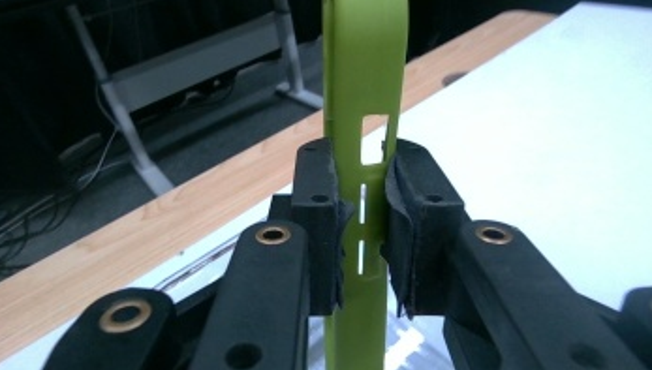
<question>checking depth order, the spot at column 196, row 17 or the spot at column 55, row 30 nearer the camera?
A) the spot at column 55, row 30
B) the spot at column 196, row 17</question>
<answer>A)</answer>
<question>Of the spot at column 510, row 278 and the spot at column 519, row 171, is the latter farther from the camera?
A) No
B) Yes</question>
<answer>B)</answer>
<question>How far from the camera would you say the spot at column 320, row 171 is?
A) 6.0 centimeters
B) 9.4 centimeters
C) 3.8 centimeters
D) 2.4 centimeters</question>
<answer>B)</answer>
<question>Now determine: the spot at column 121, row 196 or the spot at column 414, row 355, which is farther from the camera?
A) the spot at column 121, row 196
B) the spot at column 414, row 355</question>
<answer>A)</answer>
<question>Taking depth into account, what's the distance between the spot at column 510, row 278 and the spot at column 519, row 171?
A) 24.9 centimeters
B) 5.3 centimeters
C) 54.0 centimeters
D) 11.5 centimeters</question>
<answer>A)</answer>
